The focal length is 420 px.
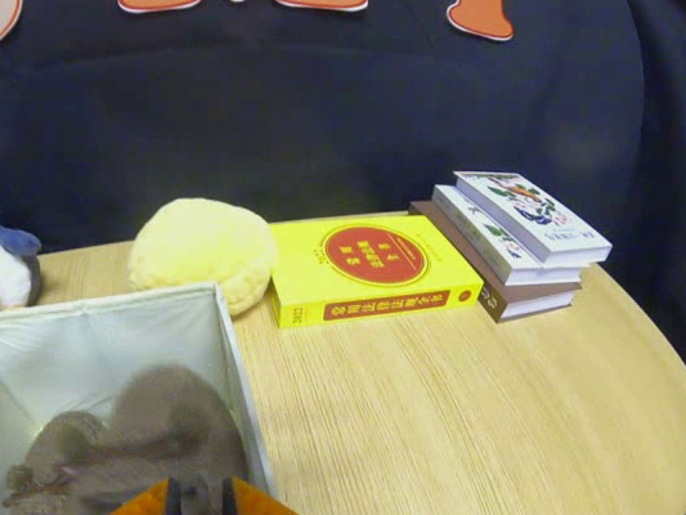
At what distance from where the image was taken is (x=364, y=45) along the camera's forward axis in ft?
1.91

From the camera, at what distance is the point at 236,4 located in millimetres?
483

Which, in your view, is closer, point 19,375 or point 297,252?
point 19,375

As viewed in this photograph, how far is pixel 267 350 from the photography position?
41.7 cm

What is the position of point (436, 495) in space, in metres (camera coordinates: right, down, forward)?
(0.096, 0.214, 0.295)

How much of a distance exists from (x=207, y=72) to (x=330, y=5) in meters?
0.22

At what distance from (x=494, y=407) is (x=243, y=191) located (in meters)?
0.50

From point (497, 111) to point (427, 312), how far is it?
491 mm

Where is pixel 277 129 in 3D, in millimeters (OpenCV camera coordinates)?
(-87, -225, 618)

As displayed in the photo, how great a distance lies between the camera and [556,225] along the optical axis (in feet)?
1.84

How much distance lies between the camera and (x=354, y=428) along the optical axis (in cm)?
34.9

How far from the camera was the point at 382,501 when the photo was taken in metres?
0.28

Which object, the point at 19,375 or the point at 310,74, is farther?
the point at 310,74

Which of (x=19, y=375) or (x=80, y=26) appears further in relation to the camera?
(x=80, y=26)

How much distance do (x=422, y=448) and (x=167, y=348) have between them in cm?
24.3

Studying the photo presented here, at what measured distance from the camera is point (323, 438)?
1.095 ft

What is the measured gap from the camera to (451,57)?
0.63 meters

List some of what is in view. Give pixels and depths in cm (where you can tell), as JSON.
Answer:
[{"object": "brown shoe", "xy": [149, 438]}, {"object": "wooden worktop", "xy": [471, 452], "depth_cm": 34.0}]
